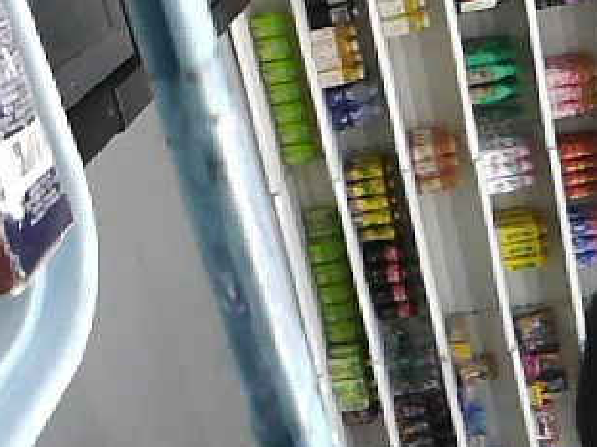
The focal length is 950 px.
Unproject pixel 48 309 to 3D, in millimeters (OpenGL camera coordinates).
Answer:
(-78, -27, -298)

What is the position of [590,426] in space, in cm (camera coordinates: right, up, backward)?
(3.3, -2.3, -11.2)

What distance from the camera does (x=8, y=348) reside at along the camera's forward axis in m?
0.31

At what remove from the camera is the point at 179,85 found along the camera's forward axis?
160mm

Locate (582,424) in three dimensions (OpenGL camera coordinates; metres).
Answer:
(0.034, -0.024, -0.117)

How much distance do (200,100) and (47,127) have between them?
13.1 cm

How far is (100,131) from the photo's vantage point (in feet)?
2.38

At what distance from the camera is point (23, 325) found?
0.29 m

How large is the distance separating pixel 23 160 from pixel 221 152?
0.12 metres

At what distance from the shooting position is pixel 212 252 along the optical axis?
0.575 ft

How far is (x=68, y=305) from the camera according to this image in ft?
0.99

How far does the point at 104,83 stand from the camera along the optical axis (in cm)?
74.3

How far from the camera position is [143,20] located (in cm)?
15.8

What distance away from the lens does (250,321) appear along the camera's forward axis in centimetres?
17.6
